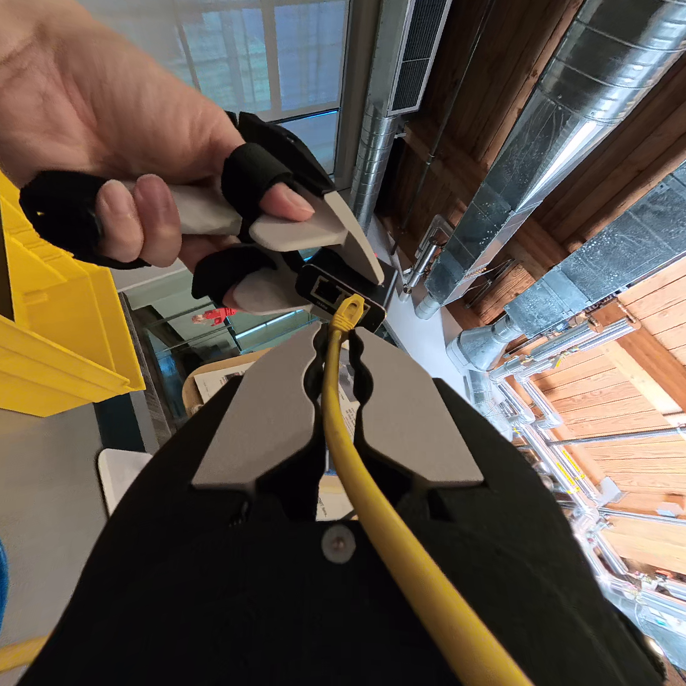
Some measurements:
Query: For this image, determine the depth of point x=661, y=49.
Result: 111.2 cm
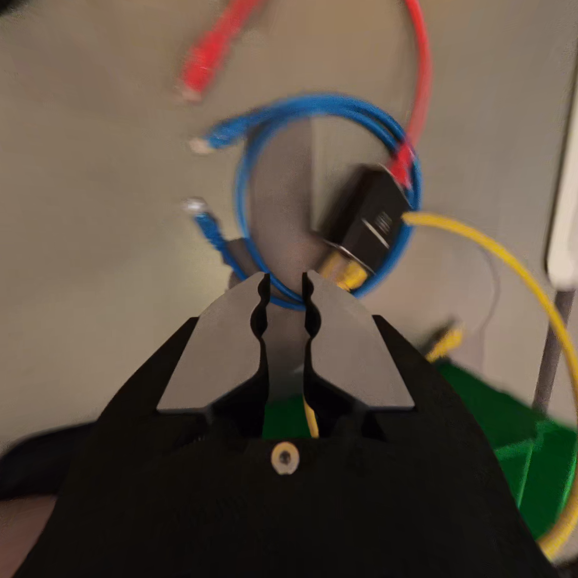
Query: For this image, determine the depth of point x=79, y=252.
Result: 18.1 cm
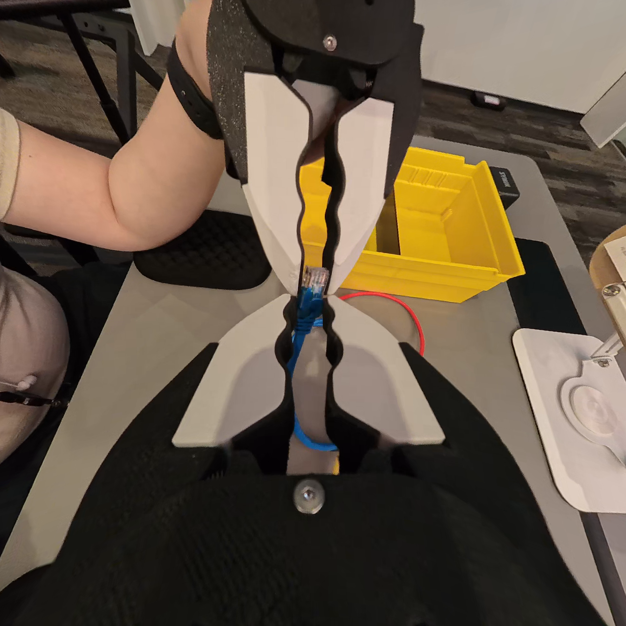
Query: For this image, determine the depth of point x=386, y=282.
Result: 36.1 cm
